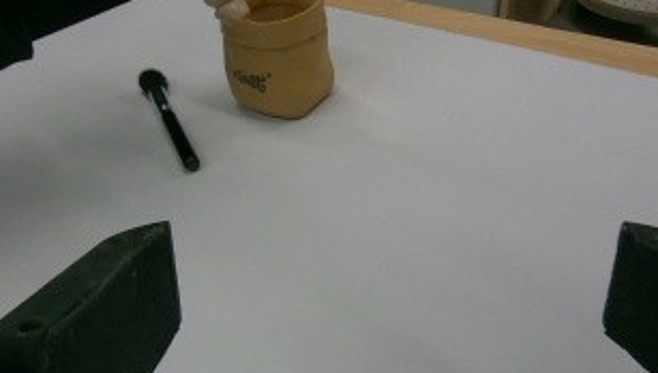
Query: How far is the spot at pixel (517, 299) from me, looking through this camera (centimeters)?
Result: 22.1 centimeters
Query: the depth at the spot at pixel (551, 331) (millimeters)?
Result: 206 millimeters
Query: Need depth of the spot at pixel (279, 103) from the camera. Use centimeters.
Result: 35.1 centimeters
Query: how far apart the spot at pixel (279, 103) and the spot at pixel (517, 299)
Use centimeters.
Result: 21.7 centimeters
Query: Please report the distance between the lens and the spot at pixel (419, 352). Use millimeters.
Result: 206 millimeters
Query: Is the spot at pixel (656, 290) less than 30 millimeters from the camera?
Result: no
